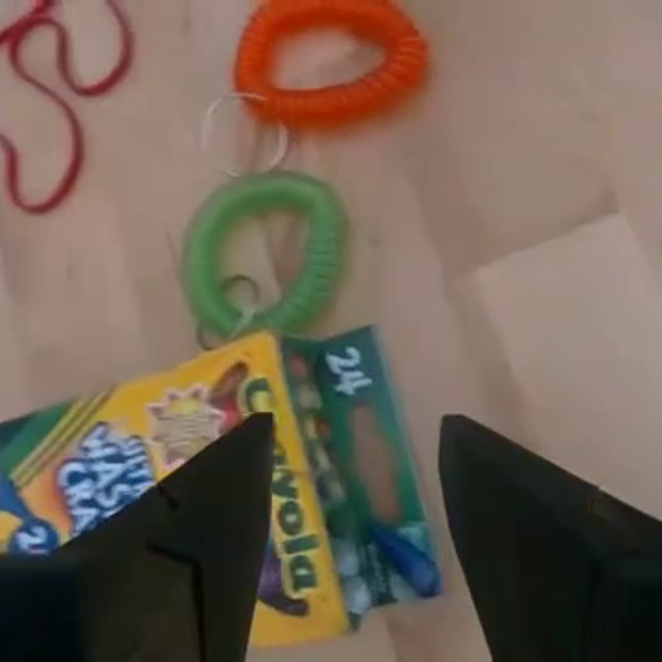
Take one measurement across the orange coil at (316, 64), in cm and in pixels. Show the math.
True size: about 5.8 cm
Edge pixels: (236, 64), (427, 64)
Size in pixels = 427 - 236 = 191 px
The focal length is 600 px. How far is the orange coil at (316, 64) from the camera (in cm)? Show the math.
Depth = focal length * true size / size in pixels = 600 * 5.8 / 191 = 18.2 cm
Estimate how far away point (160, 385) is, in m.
0.154
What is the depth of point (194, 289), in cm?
17.5
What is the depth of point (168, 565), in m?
0.056
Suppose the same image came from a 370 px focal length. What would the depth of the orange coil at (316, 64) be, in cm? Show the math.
Depth = focal length * true size / size in pixels = 370 * 5.8 / 191 = 11.2 cm
